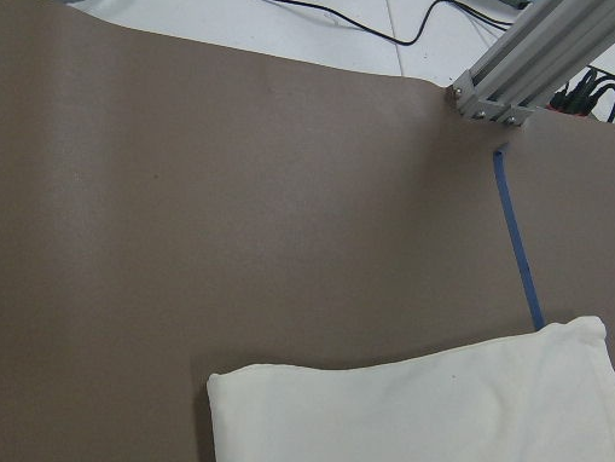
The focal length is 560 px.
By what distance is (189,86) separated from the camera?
0.385 m

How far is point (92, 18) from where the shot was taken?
0.376 meters

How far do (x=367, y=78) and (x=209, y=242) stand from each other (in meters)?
0.204

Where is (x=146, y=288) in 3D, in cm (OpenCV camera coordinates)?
(-9.1, 3.3, 31.5)

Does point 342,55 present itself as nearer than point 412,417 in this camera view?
No

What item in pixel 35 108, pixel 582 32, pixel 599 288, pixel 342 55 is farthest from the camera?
pixel 342 55

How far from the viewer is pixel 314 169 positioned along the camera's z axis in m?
0.397

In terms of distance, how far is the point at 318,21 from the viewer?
62.1 cm

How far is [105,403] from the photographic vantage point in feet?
0.927

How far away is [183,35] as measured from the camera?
0.538 metres

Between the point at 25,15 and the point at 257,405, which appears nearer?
the point at 257,405

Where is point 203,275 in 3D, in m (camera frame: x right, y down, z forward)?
(-0.062, 0.026, 0.332)

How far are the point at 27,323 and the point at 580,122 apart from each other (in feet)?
1.648

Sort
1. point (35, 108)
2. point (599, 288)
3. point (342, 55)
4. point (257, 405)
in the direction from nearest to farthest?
point (257, 405) → point (35, 108) → point (599, 288) → point (342, 55)

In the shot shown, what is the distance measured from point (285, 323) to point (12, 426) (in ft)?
0.505

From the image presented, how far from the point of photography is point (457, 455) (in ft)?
1.136

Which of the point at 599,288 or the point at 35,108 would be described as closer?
the point at 35,108

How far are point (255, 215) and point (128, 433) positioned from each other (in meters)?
0.150

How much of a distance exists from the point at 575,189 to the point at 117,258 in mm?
391

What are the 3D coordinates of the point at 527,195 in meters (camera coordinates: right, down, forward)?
(0.181, -0.029, 0.472)

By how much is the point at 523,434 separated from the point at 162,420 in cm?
23.4

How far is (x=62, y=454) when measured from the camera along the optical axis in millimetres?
265

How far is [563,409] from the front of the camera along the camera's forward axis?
0.393 meters
